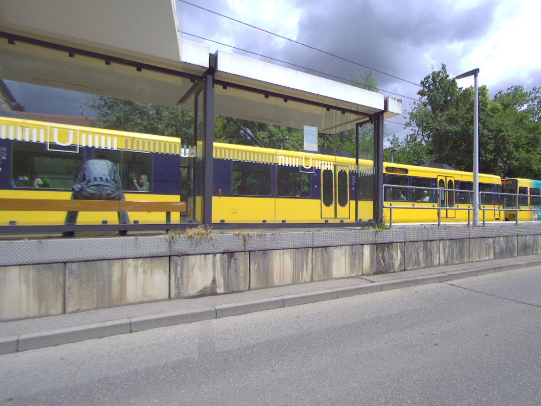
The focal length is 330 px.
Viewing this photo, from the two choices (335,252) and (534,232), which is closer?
(335,252)

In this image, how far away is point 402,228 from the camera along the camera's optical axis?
272 inches

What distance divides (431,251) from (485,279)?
122 cm

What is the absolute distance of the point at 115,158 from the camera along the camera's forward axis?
444cm

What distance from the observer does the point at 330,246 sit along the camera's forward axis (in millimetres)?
5969

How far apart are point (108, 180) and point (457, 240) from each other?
24.9 ft

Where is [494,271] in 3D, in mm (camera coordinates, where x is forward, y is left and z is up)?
(7117, -4950, -1462)

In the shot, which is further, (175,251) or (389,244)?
(389,244)

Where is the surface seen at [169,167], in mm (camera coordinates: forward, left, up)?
(9975, 2964, 1003)

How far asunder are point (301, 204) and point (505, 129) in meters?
23.1

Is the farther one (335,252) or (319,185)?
(319,185)

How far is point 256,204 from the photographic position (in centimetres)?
1139

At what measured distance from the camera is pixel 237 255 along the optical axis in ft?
16.8

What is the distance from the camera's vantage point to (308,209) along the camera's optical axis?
40.7 feet

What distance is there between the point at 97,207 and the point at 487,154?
2826 centimetres

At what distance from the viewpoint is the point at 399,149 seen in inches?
1032

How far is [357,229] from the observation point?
628 centimetres

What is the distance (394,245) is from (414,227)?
73 centimetres

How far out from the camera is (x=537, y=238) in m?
9.91

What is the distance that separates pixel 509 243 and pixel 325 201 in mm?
7387

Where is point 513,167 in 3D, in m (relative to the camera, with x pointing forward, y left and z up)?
(30.29, -22.88, 3.16)

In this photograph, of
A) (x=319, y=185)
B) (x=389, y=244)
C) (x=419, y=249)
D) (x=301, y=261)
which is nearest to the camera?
(x=301, y=261)

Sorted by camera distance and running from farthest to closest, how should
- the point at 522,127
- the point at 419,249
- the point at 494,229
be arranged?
1. the point at 522,127
2. the point at 494,229
3. the point at 419,249
